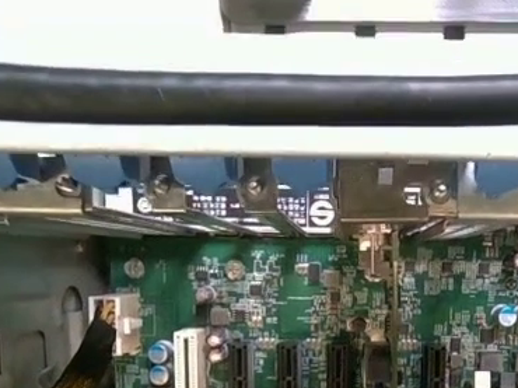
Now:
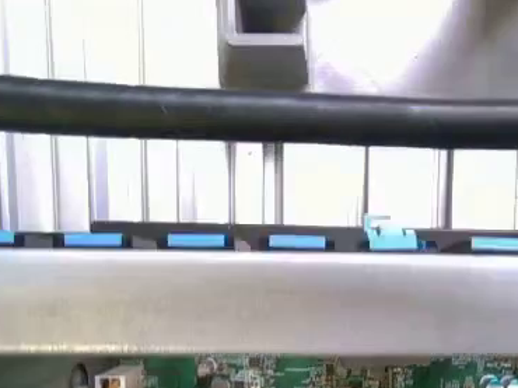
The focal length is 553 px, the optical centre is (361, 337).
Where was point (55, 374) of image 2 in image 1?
[46, 291]
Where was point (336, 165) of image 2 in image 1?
hidden
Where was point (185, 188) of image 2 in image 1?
hidden
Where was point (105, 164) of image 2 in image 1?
hidden
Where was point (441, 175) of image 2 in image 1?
hidden
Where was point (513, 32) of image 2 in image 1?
out of view
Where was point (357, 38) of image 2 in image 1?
out of view
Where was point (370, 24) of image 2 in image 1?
out of view
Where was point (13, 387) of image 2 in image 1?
out of view
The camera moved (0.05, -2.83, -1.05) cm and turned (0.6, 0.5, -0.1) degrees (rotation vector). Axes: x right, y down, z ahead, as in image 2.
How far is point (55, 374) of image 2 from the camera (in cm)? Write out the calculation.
In image 1: (46, 291)
Lens distortion: small
Without the rotation = (46, 291) rotated by (-0.6, -0.5, 0.1) degrees = (40, 296)
Disparity in y = 296 - 374 = -78 px
Pixels from centre = 296 - 337 = -41 px
Depth = (focal length · move down - pixels from centre · move ahead) / disparity = (553 · (-2.83) - (-41) · (-1.05)) / (-78) = (-1564.99 - 43.05) / (-78) = -1608.04 / (-78) = 20.6 cm
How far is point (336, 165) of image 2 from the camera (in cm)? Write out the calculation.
In image 1: hidden, so can't triangulate
Depth ≈ 25.3 cm
